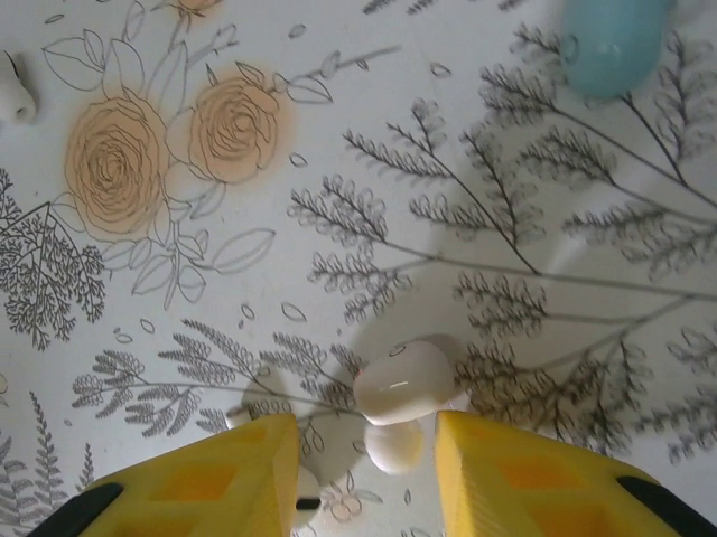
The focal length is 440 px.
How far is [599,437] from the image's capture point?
8.7 centimetres

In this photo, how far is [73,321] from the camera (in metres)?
0.135

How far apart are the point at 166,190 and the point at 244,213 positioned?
26 mm

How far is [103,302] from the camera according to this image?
5.12 inches

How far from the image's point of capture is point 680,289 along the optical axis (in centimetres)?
8.0

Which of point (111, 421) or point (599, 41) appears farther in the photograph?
point (111, 421)

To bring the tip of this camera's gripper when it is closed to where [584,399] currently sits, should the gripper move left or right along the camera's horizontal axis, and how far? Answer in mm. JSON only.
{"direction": "right", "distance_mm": 44}

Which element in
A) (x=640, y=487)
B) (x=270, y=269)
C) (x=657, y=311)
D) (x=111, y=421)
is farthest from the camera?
(x=111, y=421)

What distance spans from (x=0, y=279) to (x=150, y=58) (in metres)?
0.093

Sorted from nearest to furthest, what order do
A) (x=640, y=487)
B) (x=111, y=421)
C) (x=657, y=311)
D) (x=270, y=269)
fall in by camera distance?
1. (x=640, y=487)
2. (x=657, y=311)
3. (x=270, y=269)
4. (x=111, y=421)

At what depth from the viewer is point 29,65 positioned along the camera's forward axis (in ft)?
0.436

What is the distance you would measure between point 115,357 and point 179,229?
46 millimetres

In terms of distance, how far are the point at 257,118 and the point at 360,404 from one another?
7.3 cm

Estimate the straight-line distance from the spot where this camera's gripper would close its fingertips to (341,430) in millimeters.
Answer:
15

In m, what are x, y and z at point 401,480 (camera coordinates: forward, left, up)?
(0.102, -0.009, -0.050)

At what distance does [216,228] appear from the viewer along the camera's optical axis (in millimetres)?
114

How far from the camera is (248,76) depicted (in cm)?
10.8

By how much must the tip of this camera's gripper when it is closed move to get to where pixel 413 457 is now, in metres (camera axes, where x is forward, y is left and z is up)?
(0.007, -0.011, -0.008)

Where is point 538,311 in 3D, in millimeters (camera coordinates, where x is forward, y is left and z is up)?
(89, -36, -9)

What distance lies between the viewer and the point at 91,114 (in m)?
0.126

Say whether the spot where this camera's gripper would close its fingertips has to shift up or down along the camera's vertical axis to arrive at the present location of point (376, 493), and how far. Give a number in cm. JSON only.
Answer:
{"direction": "down", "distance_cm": 1.9}

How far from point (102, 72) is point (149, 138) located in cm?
2.6

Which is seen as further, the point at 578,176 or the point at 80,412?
the point at 80,412

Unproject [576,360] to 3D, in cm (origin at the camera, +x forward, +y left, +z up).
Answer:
(8.7, -4.3, -1.9)

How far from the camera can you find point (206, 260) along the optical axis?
0.116 meters

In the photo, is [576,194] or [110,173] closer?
[576,194]
